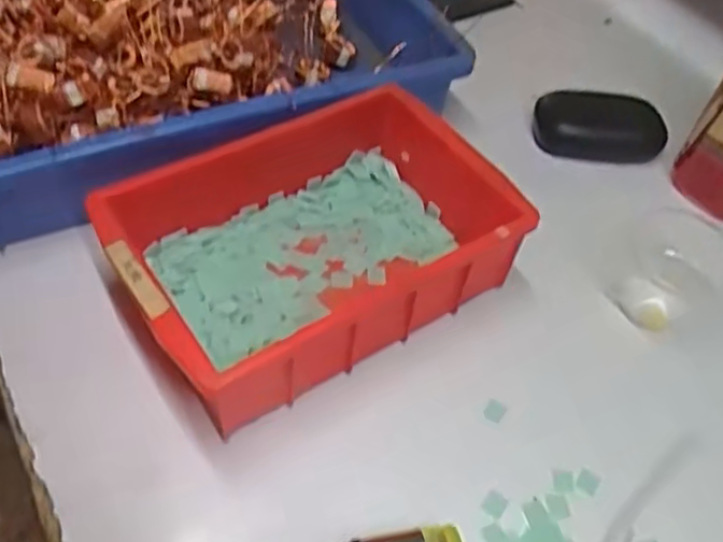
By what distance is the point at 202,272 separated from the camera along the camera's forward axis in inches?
15.49

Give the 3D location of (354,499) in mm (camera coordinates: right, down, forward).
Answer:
(-4, 124, 386)

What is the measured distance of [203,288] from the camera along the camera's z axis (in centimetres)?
38.7

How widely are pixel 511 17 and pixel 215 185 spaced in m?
0.343

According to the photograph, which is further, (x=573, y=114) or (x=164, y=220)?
(x=573, y=114)

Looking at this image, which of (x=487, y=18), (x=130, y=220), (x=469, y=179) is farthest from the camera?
(x=487, y=18)

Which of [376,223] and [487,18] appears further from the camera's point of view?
[487,18]

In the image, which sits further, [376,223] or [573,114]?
[573,114]

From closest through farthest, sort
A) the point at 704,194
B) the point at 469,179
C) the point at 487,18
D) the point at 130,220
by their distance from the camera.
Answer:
the point at 130,220 → the point at 469,179 → the point at 704,194 → the point at 487,18

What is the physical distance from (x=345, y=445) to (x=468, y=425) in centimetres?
6.7

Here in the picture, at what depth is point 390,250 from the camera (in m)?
0.426

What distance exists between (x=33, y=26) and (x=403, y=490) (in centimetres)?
36.1

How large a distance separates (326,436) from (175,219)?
14.4cm

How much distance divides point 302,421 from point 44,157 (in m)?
0.191

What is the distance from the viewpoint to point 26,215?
379 millimetres

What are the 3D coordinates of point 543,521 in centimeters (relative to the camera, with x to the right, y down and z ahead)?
(8.6, 11.7, 33.3)

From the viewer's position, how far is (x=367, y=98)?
1.381 feet

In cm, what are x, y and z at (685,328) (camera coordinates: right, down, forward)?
(18.8, 3.3, 41.1)

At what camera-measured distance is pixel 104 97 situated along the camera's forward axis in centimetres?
42.2

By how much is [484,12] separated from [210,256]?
357mm

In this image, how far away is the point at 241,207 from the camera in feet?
1.370

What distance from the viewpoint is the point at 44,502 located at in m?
0.320

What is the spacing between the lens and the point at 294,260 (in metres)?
0.413
